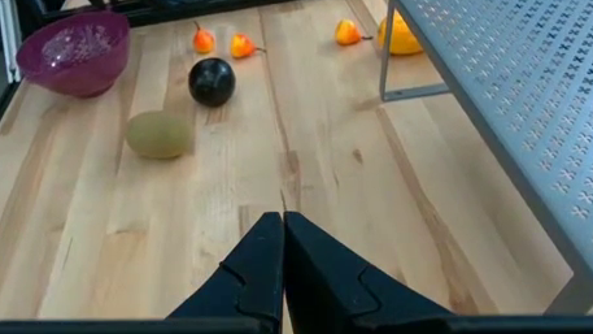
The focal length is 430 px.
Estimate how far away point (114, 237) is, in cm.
40.7
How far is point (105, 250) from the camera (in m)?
0.398
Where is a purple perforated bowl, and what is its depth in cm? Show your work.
Position in the image: (86, 73)
Edge pixels: (17, 54), (127, 54)
Size in the image = 127 − 17 = 110 px
Real size ≈ 14.6 cm
Distance = focal length × real size ÷ size in the image = 430 × 14.6 ÷ 110 = 57.1 cm
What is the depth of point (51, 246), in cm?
41.0
